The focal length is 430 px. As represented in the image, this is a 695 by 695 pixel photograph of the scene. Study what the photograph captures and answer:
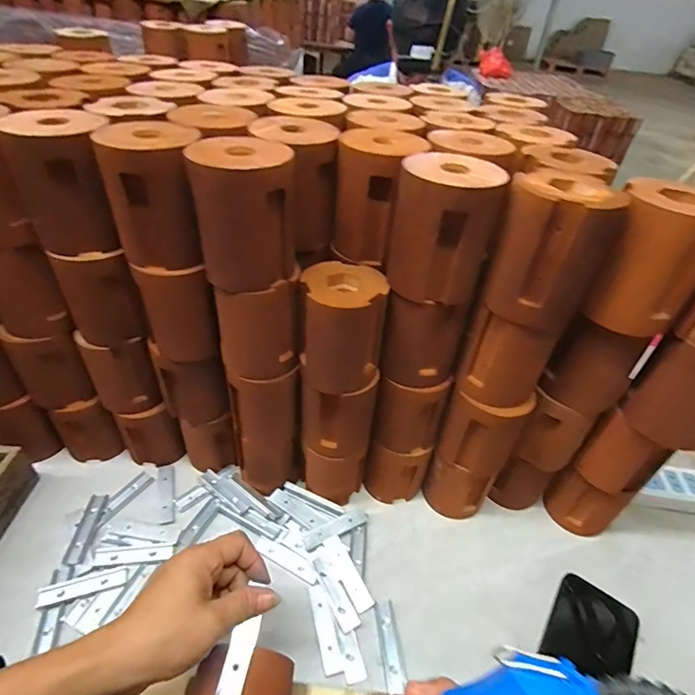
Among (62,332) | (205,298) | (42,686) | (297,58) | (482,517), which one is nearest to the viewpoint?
(42,686)

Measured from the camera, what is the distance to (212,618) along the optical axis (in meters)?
0.314

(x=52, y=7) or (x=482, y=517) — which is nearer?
(x=482, y=517)

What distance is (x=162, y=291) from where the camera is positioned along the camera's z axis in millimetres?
386

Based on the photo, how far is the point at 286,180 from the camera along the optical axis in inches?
13.05

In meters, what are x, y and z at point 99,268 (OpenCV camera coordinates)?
(-0.217, -0.070, 0.381)

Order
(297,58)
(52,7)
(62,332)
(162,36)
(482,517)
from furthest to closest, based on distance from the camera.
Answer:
(297,58) > (52,7) > (162,36) > (482,517) > (62,332)

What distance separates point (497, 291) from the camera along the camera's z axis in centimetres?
35.2

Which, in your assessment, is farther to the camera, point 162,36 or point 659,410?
point 162,36

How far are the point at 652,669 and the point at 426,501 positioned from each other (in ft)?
0.884

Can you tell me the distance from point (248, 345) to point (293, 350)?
0.043 m

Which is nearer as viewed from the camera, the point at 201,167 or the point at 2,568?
the point at 201,167

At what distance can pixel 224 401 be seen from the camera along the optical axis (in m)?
0.489

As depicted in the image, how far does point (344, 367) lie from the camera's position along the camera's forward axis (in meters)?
0.398

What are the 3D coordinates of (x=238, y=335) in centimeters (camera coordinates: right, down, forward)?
(-9.9, -1.1, 39.3)

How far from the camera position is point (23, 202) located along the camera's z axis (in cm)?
35.6

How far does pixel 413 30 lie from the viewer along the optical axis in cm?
96.8

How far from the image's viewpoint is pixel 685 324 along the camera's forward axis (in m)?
0.349

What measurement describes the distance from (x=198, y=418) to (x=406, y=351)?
25.5 centimetres

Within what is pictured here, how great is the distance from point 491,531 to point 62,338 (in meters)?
0.532

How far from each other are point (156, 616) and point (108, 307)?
265mm

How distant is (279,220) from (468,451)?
30.0 cm

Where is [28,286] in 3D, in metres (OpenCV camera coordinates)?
(-0.309, -0.059, 0.421)
